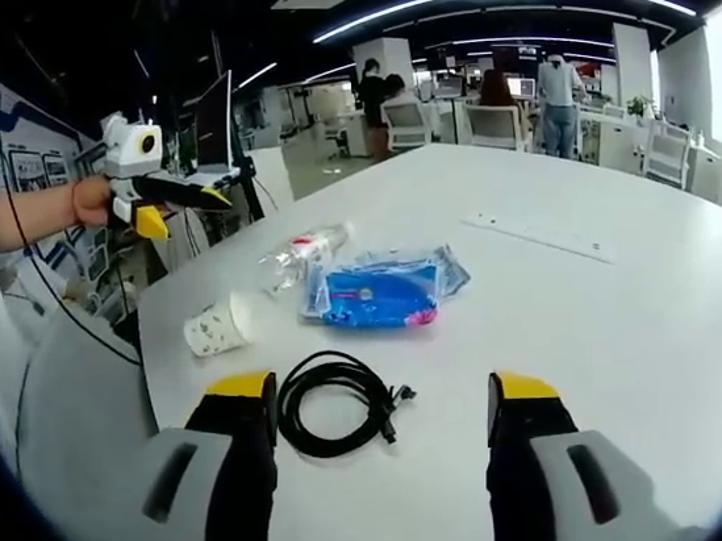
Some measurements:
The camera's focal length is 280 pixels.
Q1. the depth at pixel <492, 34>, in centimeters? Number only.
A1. 338.0

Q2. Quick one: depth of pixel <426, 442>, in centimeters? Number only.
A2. 19.5

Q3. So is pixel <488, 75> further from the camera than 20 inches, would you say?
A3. yes

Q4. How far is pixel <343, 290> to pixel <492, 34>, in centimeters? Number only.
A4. 595.6

